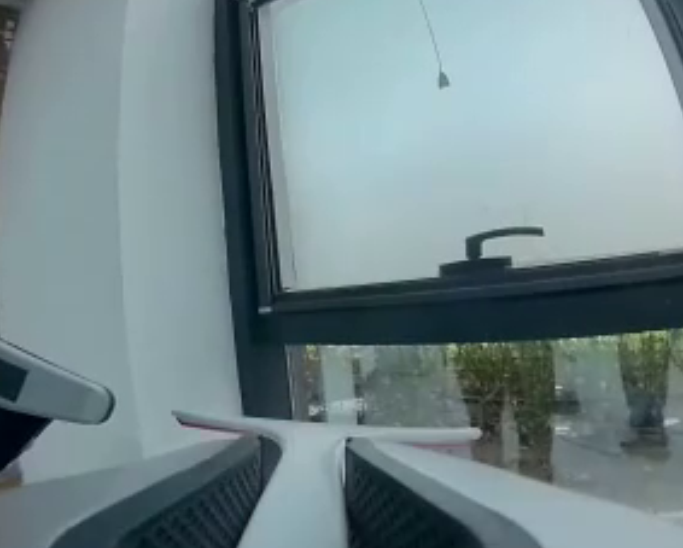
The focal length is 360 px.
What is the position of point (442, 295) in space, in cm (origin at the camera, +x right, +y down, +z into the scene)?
(16.5, 3.5, 58.5)

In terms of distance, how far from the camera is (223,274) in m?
0.747

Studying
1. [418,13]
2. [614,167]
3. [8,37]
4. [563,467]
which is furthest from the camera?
[8,37]

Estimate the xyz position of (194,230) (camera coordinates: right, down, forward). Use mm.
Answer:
(-292, -86, 686)

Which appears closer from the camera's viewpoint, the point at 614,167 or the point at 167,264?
the point at 614,167

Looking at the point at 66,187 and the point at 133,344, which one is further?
the point at 66,187

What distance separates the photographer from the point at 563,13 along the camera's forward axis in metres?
0.521

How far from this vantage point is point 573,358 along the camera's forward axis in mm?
575

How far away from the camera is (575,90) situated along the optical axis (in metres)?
0.529

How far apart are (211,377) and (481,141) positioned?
68.0 centimetres

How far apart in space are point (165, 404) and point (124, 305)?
0.624 feet

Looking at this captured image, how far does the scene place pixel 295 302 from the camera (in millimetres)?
728

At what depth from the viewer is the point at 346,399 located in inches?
31.12

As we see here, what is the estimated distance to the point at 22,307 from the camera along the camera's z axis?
83.8cm

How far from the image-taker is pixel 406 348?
718 mm

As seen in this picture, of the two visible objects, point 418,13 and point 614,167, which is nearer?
point 614,167

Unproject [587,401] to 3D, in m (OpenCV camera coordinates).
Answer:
(0.432, 0.223, 0.562)

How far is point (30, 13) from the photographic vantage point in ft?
3.169

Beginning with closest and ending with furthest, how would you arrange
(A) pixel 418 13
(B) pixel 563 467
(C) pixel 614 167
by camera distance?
(C) pixel 614 167
(B) pixel 563 467
(A) pixel 418 13

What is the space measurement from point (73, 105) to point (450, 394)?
101.0 cm

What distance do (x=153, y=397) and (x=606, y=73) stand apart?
94.7 centimetres

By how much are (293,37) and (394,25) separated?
0.269 m

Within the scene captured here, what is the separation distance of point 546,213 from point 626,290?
0.178m
